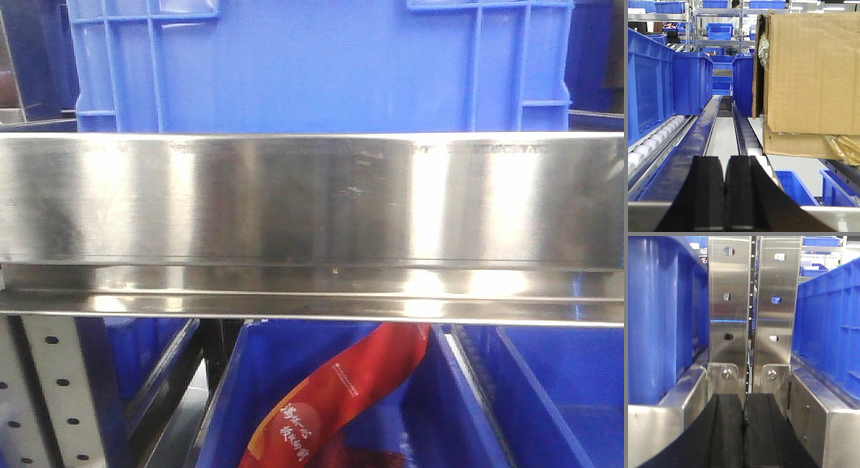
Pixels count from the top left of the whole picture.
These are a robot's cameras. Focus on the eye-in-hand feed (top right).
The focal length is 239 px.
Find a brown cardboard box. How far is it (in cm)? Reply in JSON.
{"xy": [821, 77], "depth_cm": 33.2}
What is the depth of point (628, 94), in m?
0.36
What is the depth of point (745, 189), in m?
0.09
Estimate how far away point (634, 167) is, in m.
0.34
